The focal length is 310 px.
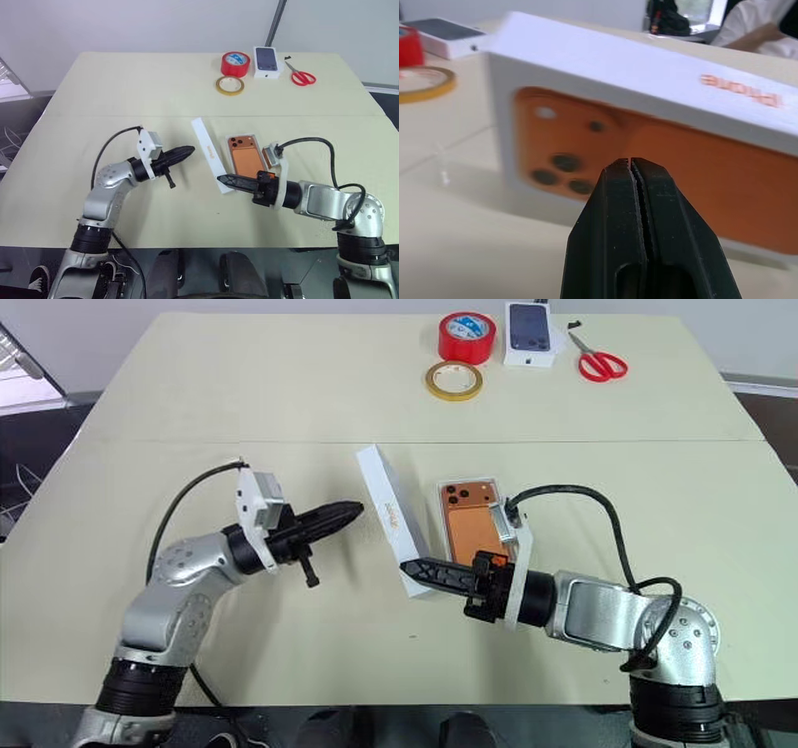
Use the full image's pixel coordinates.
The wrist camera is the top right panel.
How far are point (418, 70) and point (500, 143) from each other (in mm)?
355

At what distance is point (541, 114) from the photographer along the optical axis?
12.4 centimetres

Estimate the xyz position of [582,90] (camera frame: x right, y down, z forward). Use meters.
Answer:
(-0.006, -0.022, 0.112)

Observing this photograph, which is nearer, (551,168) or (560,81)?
(560,81)

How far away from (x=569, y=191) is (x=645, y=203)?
0.304ft

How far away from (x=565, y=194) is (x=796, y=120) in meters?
0.109

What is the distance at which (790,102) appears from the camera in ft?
0.386

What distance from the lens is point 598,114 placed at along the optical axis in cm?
11.9

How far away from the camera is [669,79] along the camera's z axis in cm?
11.3

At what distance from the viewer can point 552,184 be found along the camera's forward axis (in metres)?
0.157

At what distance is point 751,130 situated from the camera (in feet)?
0.370

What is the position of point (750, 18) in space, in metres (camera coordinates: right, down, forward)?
(0.492, -0.426, 0.969)

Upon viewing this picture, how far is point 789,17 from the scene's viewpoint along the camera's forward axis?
0.572 ft

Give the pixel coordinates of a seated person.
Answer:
(758, 22)

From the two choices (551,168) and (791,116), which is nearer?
(791,116)

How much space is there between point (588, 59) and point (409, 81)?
0.379m

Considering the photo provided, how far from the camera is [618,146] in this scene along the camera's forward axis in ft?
0.422

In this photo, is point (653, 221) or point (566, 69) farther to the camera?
point (566, 69)
